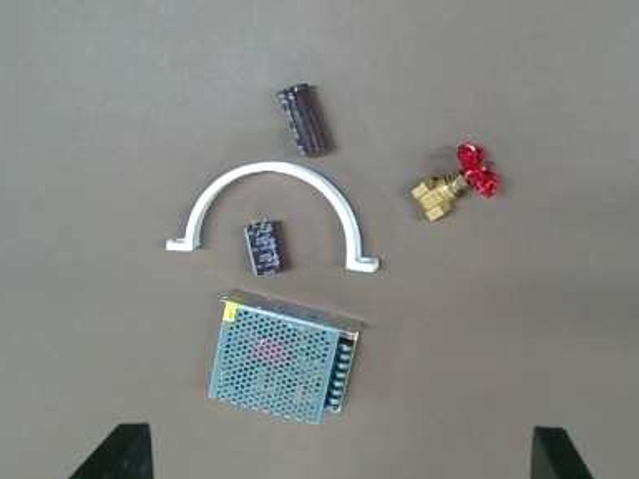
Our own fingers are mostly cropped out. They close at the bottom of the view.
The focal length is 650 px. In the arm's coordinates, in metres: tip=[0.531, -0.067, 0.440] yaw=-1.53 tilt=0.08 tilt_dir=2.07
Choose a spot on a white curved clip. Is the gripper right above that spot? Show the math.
White curved clip: at (360, 262)
Spot straight below the gripper: (407, 225)
Error right in the image: about -0.042 m
Error up in the image: about -0.031 m
Image right, in the arm's axes = (cos(yaw), sin(yaw)) = (cos(-1.53), sin(-1.53)) = (0.041, -0.999)
Image up, in the arm's axes = (-sin(yaw), cos(yaw)) = (0.999, 0.041)
Move = error right * image right + error up * image up = -0.042 * (0.041, -0.999) + (-0.031) * (0.999, 0.041) = (-0.033, 0.041) m
Target = tip + move = (0.531, -0.067) + (-0.033, 0.041) = (0.498, -0.026) m
Length of the move = sqrt((-0.033)^2 + 0.041^2) = 0.053 m
Lined up (within 0.02 m)? 0.053 >= 0.02, so no
